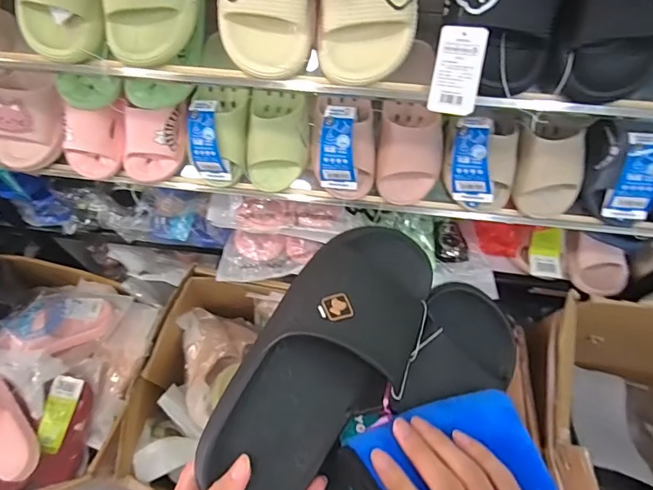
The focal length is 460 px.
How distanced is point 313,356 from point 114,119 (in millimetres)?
551

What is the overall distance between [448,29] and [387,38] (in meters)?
0.065

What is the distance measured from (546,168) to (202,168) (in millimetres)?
531

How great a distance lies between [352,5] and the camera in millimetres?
476

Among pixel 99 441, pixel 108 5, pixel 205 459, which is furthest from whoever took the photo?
pixel 99 441

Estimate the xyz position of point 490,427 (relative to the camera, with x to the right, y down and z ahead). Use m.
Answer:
(0.126, 0.141, 0.392)

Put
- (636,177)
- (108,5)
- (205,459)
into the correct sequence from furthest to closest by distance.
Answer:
(636,177), (108,5), (205,459)

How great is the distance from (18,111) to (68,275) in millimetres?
608

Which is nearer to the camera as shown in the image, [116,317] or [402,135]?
[402,135]

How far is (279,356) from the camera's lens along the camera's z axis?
42.0 centimetres

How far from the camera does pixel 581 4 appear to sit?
0.475 meters

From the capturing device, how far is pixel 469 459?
367mm

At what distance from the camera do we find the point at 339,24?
1.600 ft

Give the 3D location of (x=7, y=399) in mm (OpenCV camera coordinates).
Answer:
(-650, 311, 917)

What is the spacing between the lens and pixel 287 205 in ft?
2.861

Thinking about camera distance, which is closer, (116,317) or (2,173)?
(2,173)

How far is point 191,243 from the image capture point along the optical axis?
96.9 cm

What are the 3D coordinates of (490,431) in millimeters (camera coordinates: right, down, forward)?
(125, 143, 390)

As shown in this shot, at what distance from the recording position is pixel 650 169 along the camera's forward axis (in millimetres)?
685

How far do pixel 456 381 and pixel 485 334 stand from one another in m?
0.060

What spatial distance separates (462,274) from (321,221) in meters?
0.305

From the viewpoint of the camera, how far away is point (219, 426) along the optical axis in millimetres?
387
